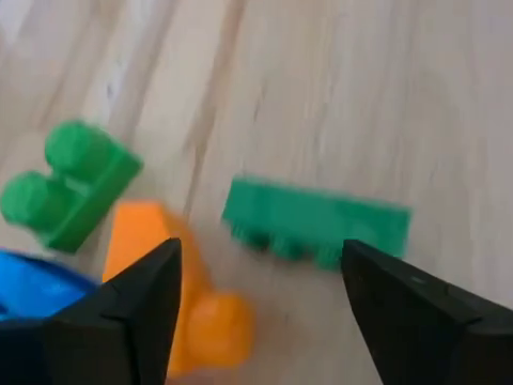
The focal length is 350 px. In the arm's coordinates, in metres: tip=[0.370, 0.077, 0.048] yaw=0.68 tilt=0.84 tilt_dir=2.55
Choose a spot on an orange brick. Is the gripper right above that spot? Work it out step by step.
Orange brick: pixel (218, 328)
Spot straight below the gripper: (288, 278)
Gap right in the image ≈ -0.020 m
Gap up in the image ≈ -0.021 m
Image right, in the arm's axes = (cos(yaw), sin(yaw)) = (cos(0.68), sin(0.68)) = (0.778, 0.629)
Image up, in the arm's axes = (-sin(yaw), cos(yaw)) = (-0.629, 0.778)
Move = gap right · image right + gap up · image up = -0.020 · (0.778, 0.629) + (-0.021) · (-0.629, 0.778) = (-0.002, -0.029) m
Goal = tip + move = (0.370, 0.077) + (-0.002, -0.029) = (0.368, 0.048) m
Distance to move = √((-0.002)² + (-0.029)²) = 0.029 m
Lined up (within 0.02 m)? 0.029 ≥ 0.02, so no
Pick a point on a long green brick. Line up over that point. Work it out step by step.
Long green brick: pixel (316, 224)
Spot straight below the gripper: (288, 278)
Gap right in the image ≈ 0.016 m
Gap up in the image ≈ 0.013 m
Image right, in the arm's axes = (cos(yaw), sin(yaw)) = (cos(0.68), sin(0.68)) = (0.778, 0.629)
Image up, in the arm's axes = (-sin(yaw), cos(yaw)) = (-0.629, 0.778)
Move = gap right · image right + gap up · image up = 0.016 · (0.778, 0.629) + 0.013 · (-0.629, 0.778) = (0.004, 0.020) m
Goal = tip + move = (0.370, 0.077) + (0.004, 0.020) = (0.374, 0.097) m
Distance to move = √(0.004² + 0.020²) = 0.02040 m
Lined up before moving (within 0.02 m)? 0.02040 ≥ 0.02, so no
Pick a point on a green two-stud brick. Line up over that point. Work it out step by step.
Green two-stud brick: pixel (72, 193)
Spot straight below the gripper: (288, 278)
Gap right in the image ≈ -0.099 m
Gap up in the image ≈ 0.043 m
Image right, in the arm's axes = (cos(yaw), sin(yaw)) = (cos(0.68), sin(0.68)) = (0.778, 0.629)
Image up, in the arm's axes = (-sin(yaw), cos(yaw)) = (-0.629, 0.778)
Move = gap right · image right + gap up · image up = -0.099 · (0.778, 0.629) + 0.043 · (-0.629, 0.778) = (-0.104, -0.029) m
Goal = tip + move = (0.370, 0.077) + (-0.104, -0.029) = (0.266, 0.048) m
Distance to move = √((-0.104)² + (-0.029)²) = 0.108 m
Lined up before moving (within 0.02 m)? 0.108 ≥ 0.02, so no
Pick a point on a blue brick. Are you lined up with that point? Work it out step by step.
Blue brick: pixel (18, 288)
Spot straight below the gripper: (288, 278)
Gap right in the image ≈ -0.107 m
Gap up in the image ≈ -0.005 m
Image right, in the arm's axes = (cos(yaw), sin(yaw)) = (cos(0.68), sin(0.68)) = (0.778, 0.629)
Image up, in the arm's axes = (-sin(yaw), cos(yaw)) = (-0.629, 0.778)
Move = gap right · image right + gap up · image up = -0.107 · (0.778, 0.629) + (-0.005) · (-0.629, 0.778) = (-0.080, -0.071) m
Goal = tip + move = (0.370, 0.077) + (-0.080, -0.071) = (0.290, 0.006) m
Distance to move = √((-0.080)² + (-0.071)²) = 0.107 m
Lined up (within 0.02 m)? 0.107 ≥ 0.02, so no
